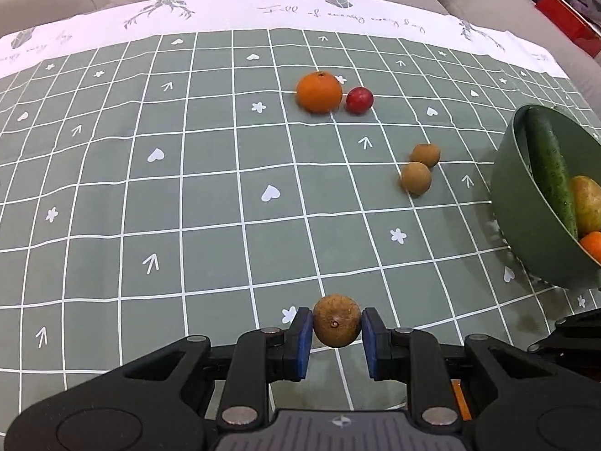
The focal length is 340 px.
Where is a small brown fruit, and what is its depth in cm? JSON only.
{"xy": [338, 312], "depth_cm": 15.2}
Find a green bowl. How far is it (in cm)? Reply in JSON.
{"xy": [538, 238], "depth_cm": 23.4}
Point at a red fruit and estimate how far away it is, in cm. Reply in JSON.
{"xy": [361, 98], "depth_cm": 31.7}
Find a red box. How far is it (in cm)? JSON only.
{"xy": [550, 5], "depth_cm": 80.5}
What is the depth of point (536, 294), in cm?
27.5
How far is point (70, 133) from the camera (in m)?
0.244
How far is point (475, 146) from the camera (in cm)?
35.3
